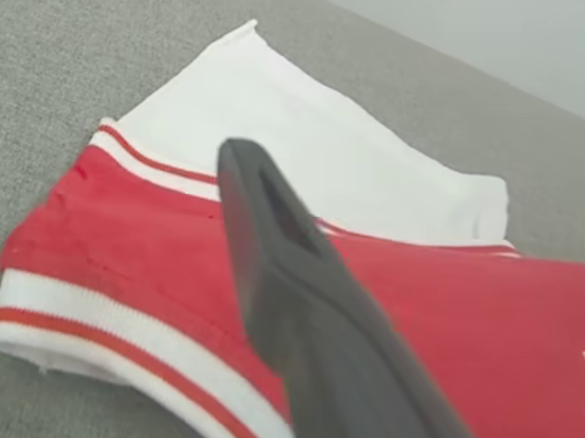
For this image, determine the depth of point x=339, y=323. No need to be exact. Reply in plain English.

Its depth is about 8 cm.

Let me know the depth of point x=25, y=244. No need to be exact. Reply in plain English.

Roughly 16 cm from the viewpoint.

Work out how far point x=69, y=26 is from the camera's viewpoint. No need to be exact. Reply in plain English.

It's about 27 cm away.

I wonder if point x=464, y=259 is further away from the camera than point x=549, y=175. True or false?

false

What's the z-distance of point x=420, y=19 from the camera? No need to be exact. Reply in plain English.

About 67 cm.

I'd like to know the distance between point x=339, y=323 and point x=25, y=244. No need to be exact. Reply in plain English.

Around 11 cm, point to point.

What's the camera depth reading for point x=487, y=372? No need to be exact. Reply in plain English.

Approximately 20 cm.

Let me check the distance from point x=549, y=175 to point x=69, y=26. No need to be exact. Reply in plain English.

Estimated: 25 cm.

